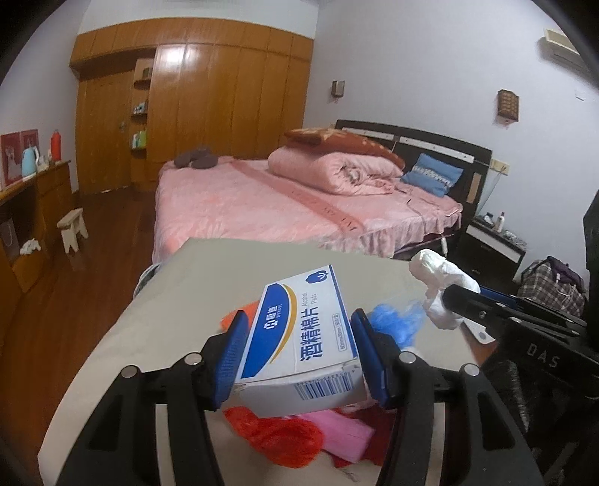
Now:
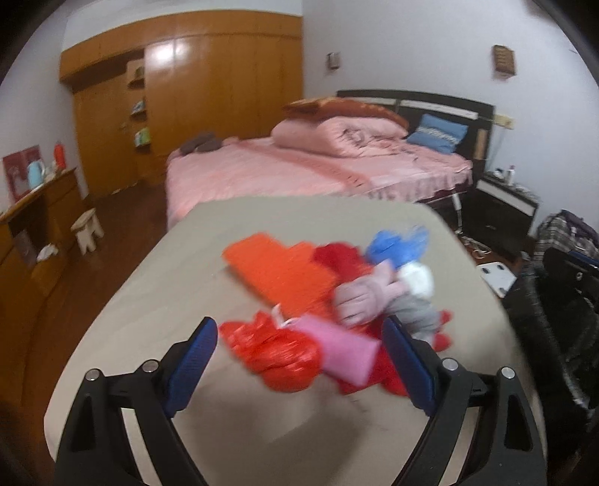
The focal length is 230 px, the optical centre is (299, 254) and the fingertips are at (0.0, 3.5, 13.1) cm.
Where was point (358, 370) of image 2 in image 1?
[354, 450]
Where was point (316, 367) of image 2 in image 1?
[318, 448]
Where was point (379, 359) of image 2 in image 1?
[371, 441]
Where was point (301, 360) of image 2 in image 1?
[306, 444]
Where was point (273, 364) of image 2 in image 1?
[278, 444]
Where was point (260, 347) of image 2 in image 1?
[265, 430]
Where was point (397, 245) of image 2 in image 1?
[394, 323]
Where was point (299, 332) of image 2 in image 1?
[304, 421]
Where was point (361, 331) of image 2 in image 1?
[358, 418]
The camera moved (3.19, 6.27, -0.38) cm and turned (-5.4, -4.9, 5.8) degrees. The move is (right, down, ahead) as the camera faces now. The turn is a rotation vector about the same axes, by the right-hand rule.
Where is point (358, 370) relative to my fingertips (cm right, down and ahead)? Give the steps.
Match in image 1: (354, 450)
Lens distortion: too large to triangulate
Estimated depth ≈ 15.7 cm
Right of the camera ≈ 4.6 cm
Down from the camera ≈ 8.9 cm
From the fingertips = (right, down, depth) − fingertips = (4.6, 8.9, 15.7) − (0.0, 3.5, 13.1) = (4.6, 5.4, 2.6) cm
Between the fingers? no
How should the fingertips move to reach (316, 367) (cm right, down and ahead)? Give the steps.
Match in image 1: (318, 448)
Lens distortion: too large to triangulate
Estimated depth ≈ 15.9 cm
Right of the camera ≈ 1.3 cm
Down from the camera ≈ 8.6 cm
From the fingertips = (right, down, depth) − fingertips = (1.3, 8.6, 15.9) − (0.0, 3.5, 13.1) = (1.3, 5.1, 2.8) cm
Between the fingers? no
